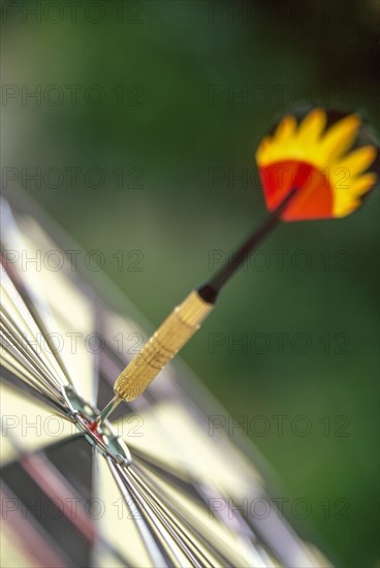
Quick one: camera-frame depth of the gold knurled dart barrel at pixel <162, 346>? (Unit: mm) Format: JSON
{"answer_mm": 411}
